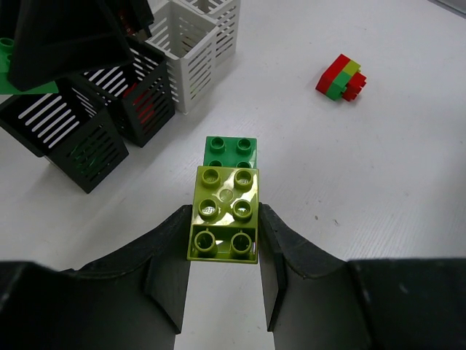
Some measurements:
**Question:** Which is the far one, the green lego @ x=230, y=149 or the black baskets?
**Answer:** The black baskets.

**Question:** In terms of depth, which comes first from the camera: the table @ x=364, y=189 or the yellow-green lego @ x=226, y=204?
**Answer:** The yellow-green lego.

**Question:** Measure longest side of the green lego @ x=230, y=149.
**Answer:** 1.1 inches.

